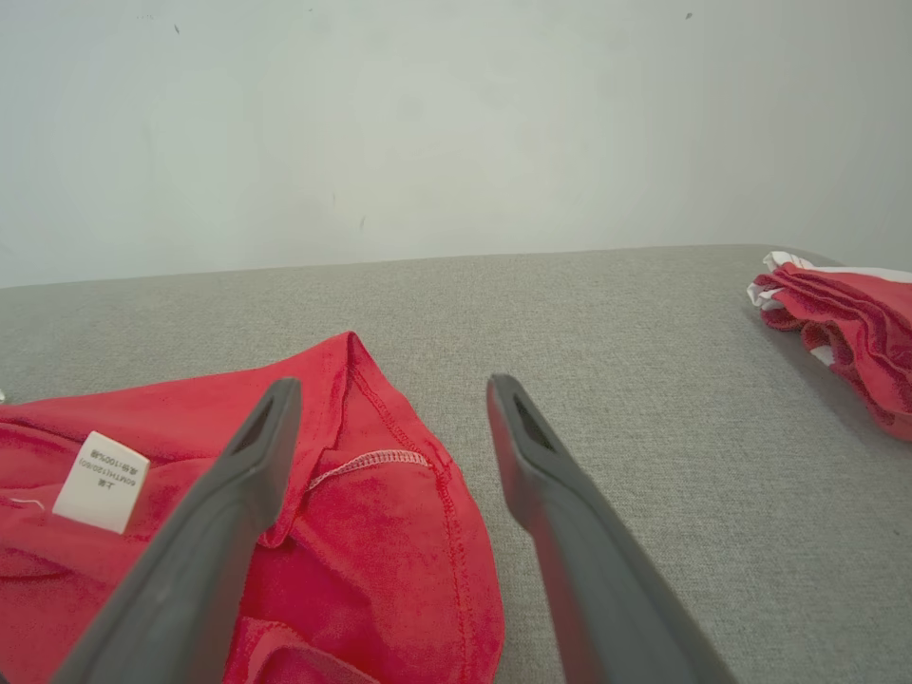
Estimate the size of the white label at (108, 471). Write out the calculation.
Physical size: about 3.1 cm
Endpoints: (86, 522), (121, 444)
Apparent size = sqrt((121 - 86)^2 + (522 - 444)^2) = 85 px
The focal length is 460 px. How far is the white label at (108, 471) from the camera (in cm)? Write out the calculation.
Depth = focal length * physical size / apparent size = 460 * 3.1 / 85 = 16.8 cm
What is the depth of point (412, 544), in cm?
18.7
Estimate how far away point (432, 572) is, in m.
0.180
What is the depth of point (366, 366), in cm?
28.1
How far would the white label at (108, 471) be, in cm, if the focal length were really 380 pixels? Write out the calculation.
Depth = focal length * physical size / apparent size = 380 * 3.1 / 85 = 13.9 cm
